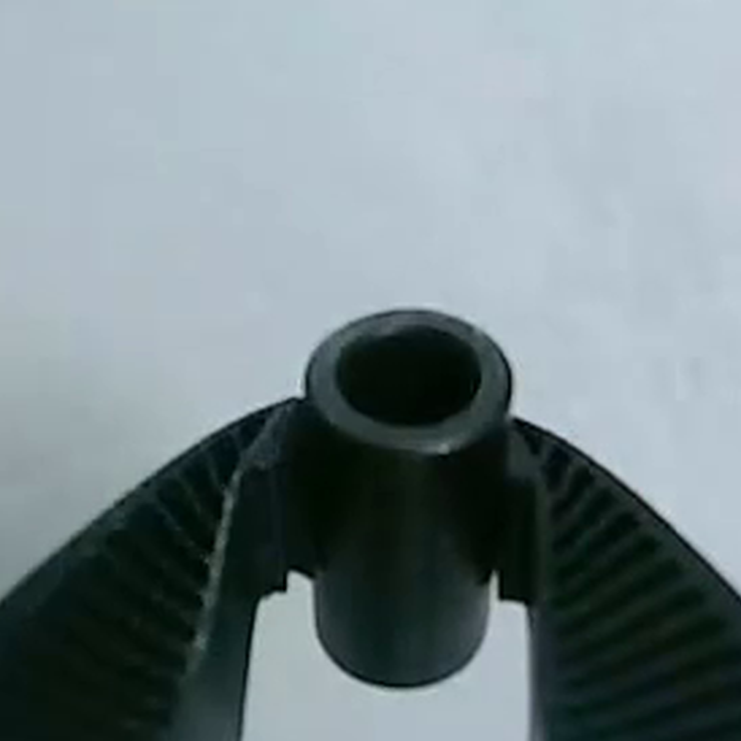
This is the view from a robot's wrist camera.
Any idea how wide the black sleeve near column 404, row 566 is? 1.0 inches
